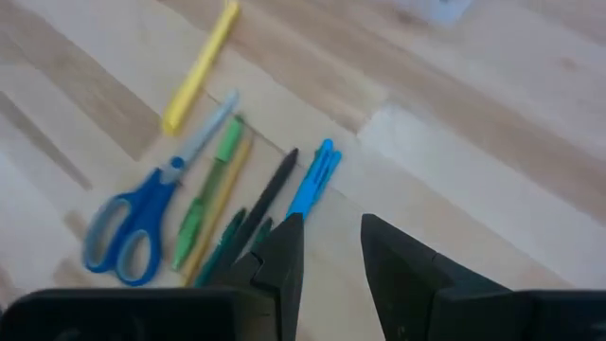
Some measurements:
**How far to the side of the end effector does the yellow pencil at column 223, row 192 lie?
a: left 8 centimeters b: right 8 centimeters**
a: left 8 centimeters

**How far ahead of your fingertips is the green pen at column 199, row 206, counting only the way the gripper faces?
a: 9 centimeters b: 13 centimeters**
b: 13 centimeters

**Which way, and how far, should the hand shift sideways to be centered on the green pen at column 199, row 206?
a: right 10 centimeters b: left 10 centimeters**
b: left 10 centimeters

**Please report the distance between the fingertips and the blue pen at column 327, row 160.
a: 26 centimeters b: 13 centimeters**
b: 13 centimeters

